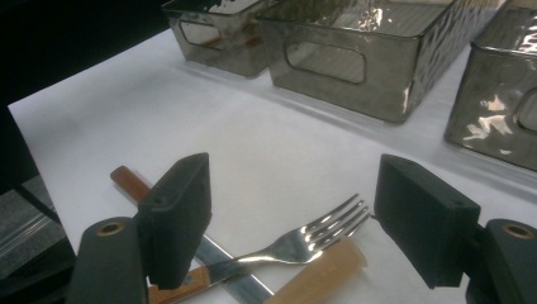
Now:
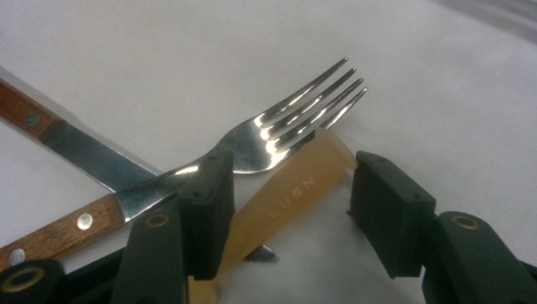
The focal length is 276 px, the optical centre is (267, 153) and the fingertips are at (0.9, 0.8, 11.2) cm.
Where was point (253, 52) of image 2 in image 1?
[302, 187]
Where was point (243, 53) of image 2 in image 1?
[296, 188]
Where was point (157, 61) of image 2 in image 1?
[243, 189]
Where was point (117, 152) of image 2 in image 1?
[211, 242]
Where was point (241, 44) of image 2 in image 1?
[295, 182]
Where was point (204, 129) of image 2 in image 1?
[267, 232]
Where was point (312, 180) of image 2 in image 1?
[334, 267]
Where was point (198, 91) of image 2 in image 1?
[266, 209]
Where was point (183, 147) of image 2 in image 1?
[252, 242]
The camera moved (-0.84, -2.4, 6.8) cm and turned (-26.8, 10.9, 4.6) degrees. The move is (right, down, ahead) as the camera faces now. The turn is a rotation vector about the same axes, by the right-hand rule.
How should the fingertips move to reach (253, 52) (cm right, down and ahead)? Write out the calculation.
In image 1: (302, 187)
Lens distortion: small
Corrected for the turn = (302, 187) rotated by (26.8, -10.9, -4.6) degrees = (246, 53)
Shift in x = 246 - 253 = -7 px, too small to triangulate
Depth by eye ≈ 13.2 cm
Right of the camera = (x - centre x) * depth / focal length = (253 - 267) * 13.2 / 276 = -0.7 cm
Down from the camera = (y - centre y) * depth / focal length = (52 - 153) * 13.2 / 276 = -4.8 cm
From the fingertips = (right, down, depth) - fingertips = (-0.7, -4.8, 13.2) - (0.9, 0.8, 11.2) = (-1.6, -5.6, 2.0) cm
Between the fingers? no
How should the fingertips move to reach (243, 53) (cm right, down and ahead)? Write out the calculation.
In image 1: (296, 188)
Lens distortion: small
Corrected for the turn = (296, 188) rotated by (26.8, -10.9, -4.6) degrees = (240, 54)
Shift in x = 240 - 243 = -3 px, too small to triangulate
Depth by eye ≈ 13.2 cm
Right of the camera = (x - centre x) * depth / focal length = (243 - 267) * 13.2 / 276 = -1.1 cm
Down from the camera = (y - centre y) * depth / focal length = (53 - 153) * 13.2 / 276 = -4.8 cm
From the fingertips = (right, down, depth) - fingertips = (-1.1, -4.8, 13.2) - (0.9, 0.8, 11.2) = (-2.0, -5.6, 2.0) cm
Between the fingers? no
